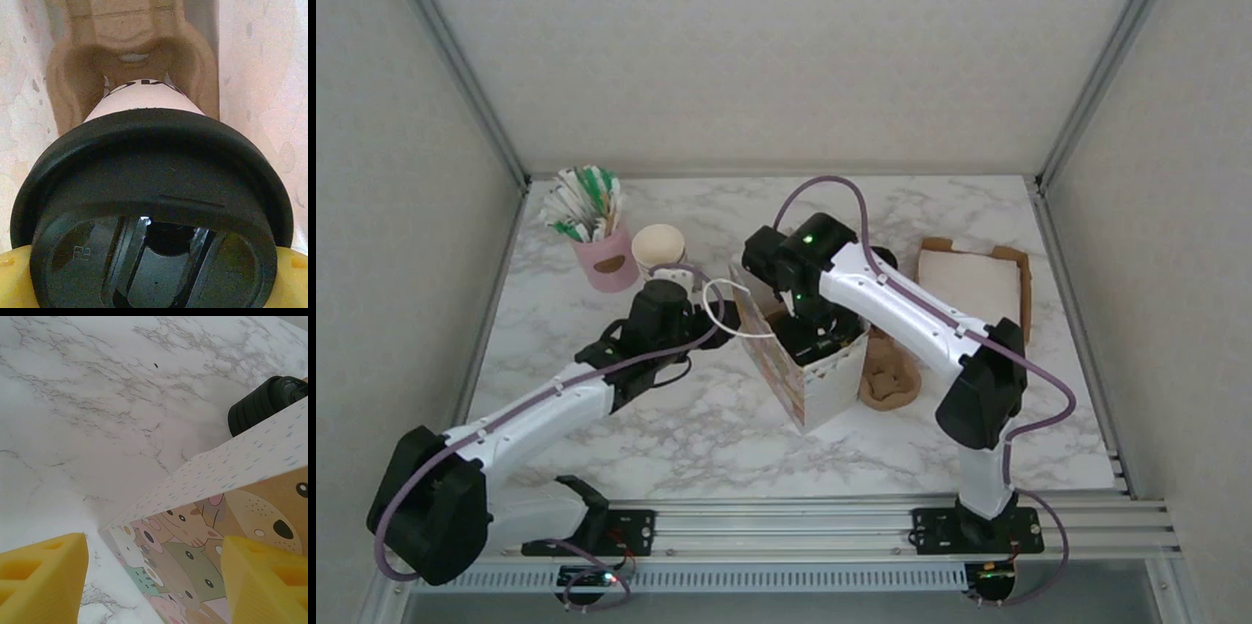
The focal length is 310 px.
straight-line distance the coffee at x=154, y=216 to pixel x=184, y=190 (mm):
9
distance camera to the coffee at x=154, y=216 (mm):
68
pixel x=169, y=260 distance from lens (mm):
78
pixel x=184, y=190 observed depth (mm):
71
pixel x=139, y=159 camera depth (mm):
78
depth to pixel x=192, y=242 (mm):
76
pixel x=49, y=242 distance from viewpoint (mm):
73
